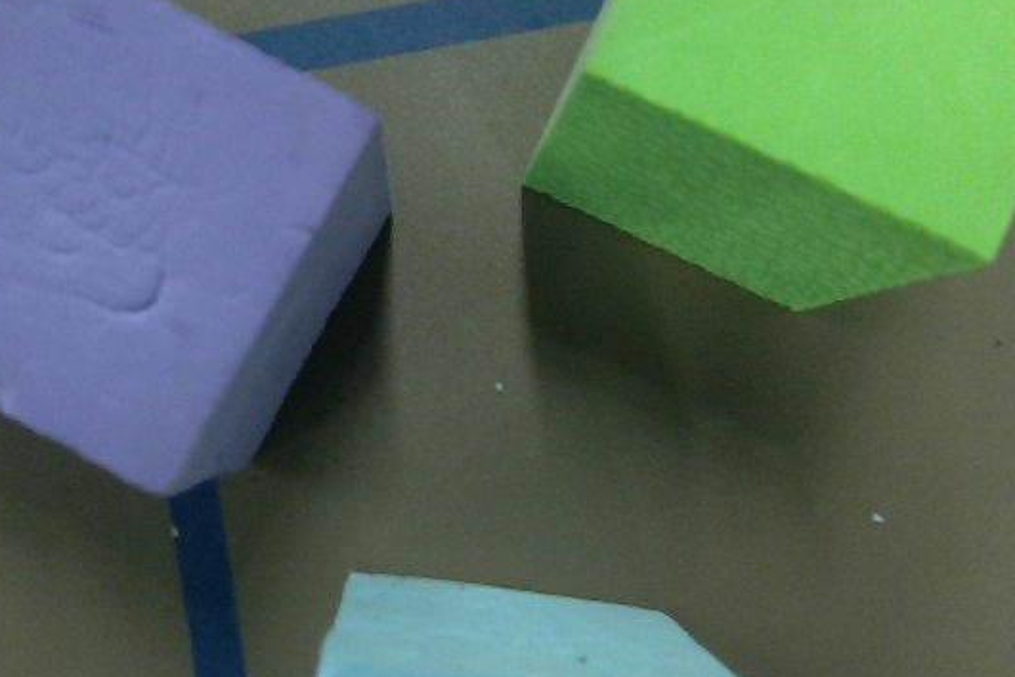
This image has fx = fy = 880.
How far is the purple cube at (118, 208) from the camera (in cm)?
11.9
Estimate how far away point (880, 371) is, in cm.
17.4
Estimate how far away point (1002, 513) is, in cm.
17.2
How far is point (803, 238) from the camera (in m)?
0.137
